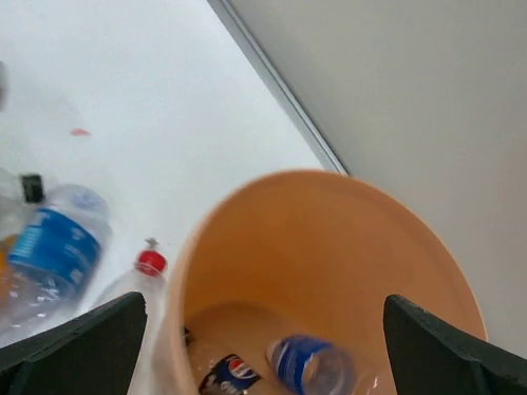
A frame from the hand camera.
Does the TCP fall short of the bottle @ (x=336, y=380) after 20 centimetres along its heading? Reply YES or NO.
Answer:
NO
Forward gap along the tool axis between gripper tips and the blue label @ (x=54, y=245)? (Unit: centimetres)
Answer:
17.6
If I wanted my jaws lined up with the bottle @ (x=336, y=380), how far would I slide sideways? (Unit: centimetres)
Answer:
right 6.4
Should the hand be moved left or right to match up with the blue label @ (x=54, y=245)?
Answer:
left
